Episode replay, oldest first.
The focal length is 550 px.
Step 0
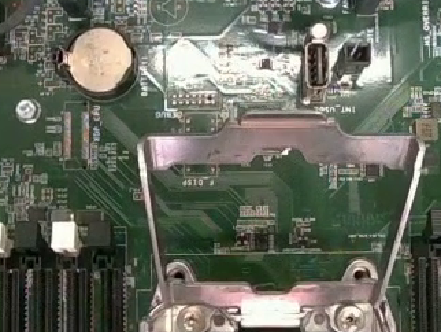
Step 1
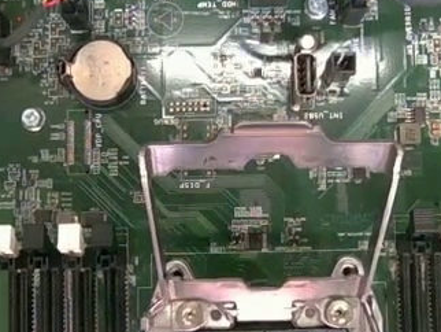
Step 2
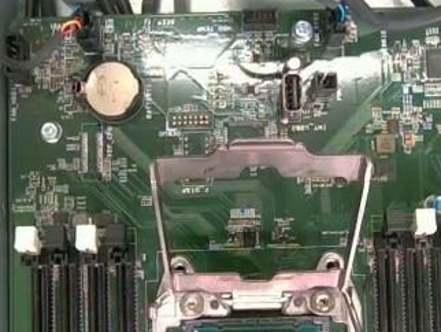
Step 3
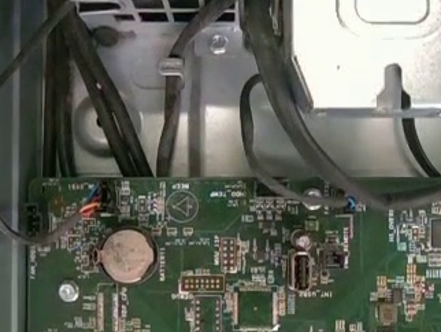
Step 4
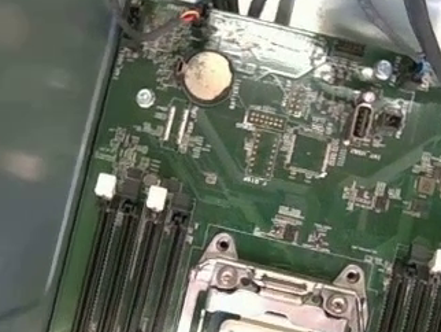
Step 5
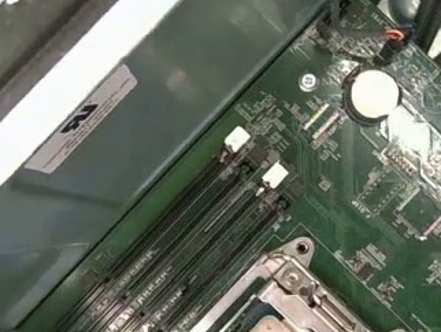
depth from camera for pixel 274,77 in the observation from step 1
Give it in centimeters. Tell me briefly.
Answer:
About 18.2cm.
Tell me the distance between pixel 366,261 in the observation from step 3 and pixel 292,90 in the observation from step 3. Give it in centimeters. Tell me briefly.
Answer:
Just about 9.2cm.
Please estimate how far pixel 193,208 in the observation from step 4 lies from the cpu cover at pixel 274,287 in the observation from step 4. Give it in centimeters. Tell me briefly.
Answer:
Close to 4.7cm.
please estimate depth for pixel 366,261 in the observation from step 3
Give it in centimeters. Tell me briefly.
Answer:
Roughly 20.7cm.
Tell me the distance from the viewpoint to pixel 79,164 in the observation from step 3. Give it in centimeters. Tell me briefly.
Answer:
The depth is 23.1cm.
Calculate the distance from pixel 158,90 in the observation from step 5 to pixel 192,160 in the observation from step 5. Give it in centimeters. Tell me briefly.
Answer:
Straight line: 8.5cm.
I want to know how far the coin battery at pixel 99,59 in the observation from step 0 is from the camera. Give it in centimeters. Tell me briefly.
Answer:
That's 16.9cm.
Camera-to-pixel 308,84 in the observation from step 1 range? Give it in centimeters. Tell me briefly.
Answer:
The camera is 16.9cm from pixel 308,84 in the observation from step 1.
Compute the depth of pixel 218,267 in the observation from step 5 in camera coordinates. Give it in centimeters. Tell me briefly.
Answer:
It's 22.2cm away.
